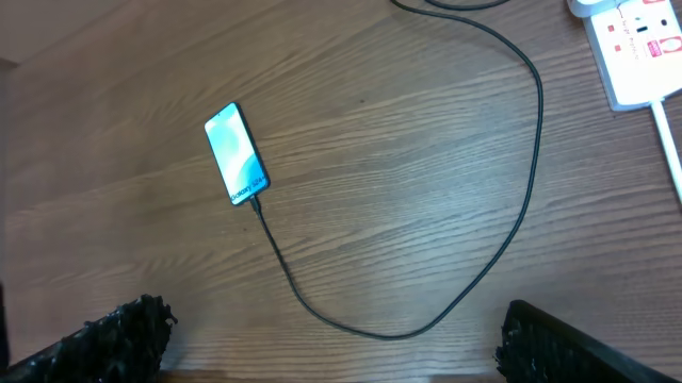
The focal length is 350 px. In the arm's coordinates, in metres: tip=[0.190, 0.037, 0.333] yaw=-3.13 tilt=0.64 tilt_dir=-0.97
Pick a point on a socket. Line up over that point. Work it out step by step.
Socket: pixel (637, 43)
Spot straight below the gripper: (450, 243)
Gap right in the image ≈ 0.183 m
Gap up in the image ≈ 0.202 m
Image right, in the arm's axes = (cos(yaw), sin(yaw)) = (cos(-3.13), sin(-3.13)) = (-1.000, -0.012)
Image up, in the arm's axes = (-sin(yaw), cos(yaw)) = (0.012, -1.000)
Move = gap right * image right + gap up * image up = 0.183 * (-1.000, -0.012) + 0.202 * (0.012, -1.000) = (-0.181, -0.204) m
Target = tip + move = (0.190, 0.037) + (-0.181, -0.204) = (0.009, -0.167) m
Length of the move = sqrt((-0.181)^2 + (-0.204)^2) = 0.273 m
Lined up before moving (within 0.02 m)? 0.273 >= 0.02, so no
